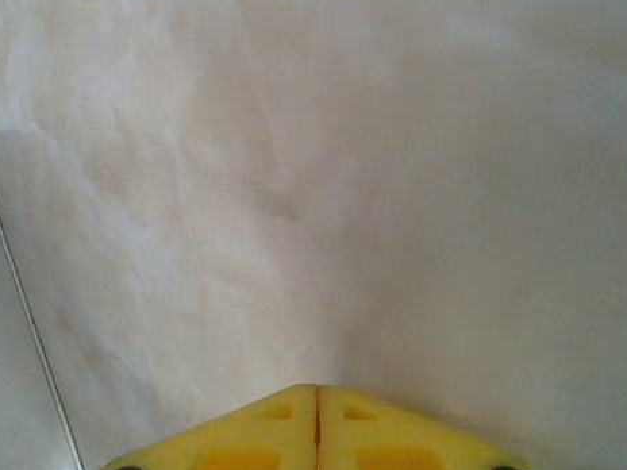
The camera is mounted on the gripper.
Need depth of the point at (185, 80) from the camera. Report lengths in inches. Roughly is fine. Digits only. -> 4
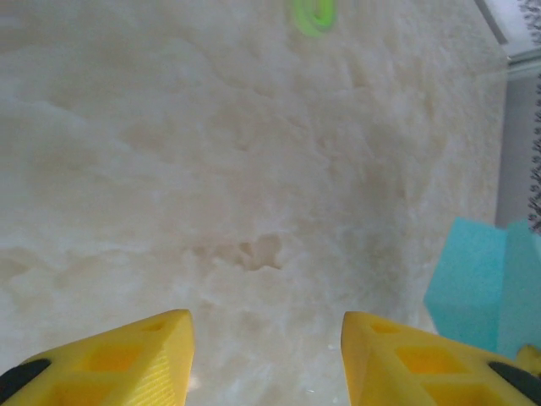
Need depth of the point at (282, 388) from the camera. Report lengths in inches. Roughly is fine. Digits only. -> 10
